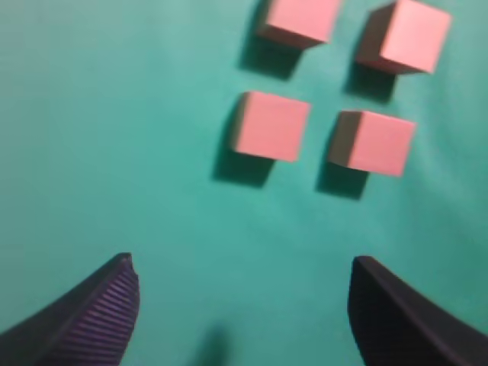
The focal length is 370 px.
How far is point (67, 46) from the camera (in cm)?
18.4
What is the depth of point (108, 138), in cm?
19.4
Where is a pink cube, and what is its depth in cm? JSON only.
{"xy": [371, 141], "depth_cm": 18.9}
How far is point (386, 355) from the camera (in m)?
0.092
